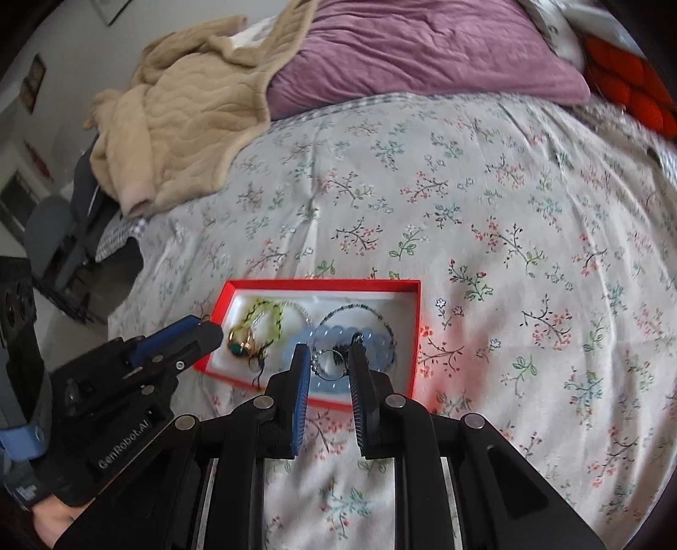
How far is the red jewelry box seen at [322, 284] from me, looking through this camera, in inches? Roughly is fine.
8 in
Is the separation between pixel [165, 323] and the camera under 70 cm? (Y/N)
Y
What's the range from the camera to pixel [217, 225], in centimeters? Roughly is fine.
43 cm
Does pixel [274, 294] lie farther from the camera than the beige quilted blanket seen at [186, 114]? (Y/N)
N
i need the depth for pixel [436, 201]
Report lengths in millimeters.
275 mm
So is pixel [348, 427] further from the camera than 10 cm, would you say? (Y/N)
Y
